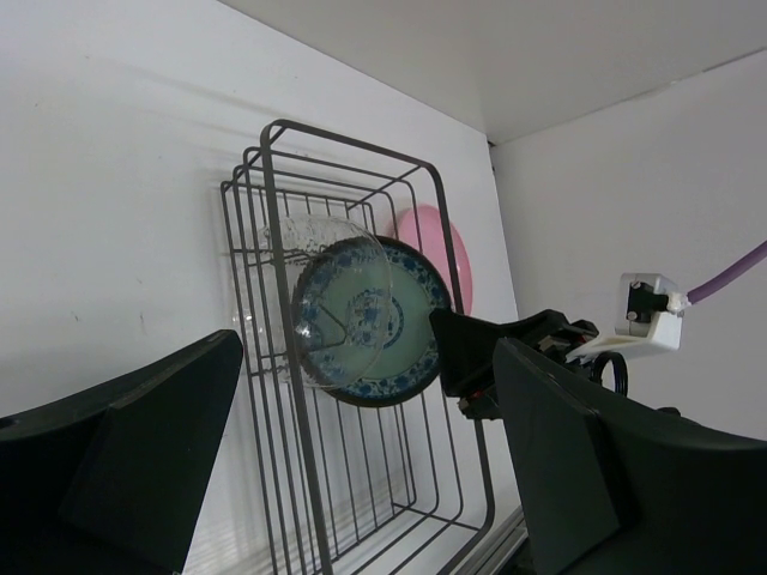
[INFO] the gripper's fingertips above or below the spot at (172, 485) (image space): above
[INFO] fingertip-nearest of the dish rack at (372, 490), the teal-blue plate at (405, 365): teal-blue plate
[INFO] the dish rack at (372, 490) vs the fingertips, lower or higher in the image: lower
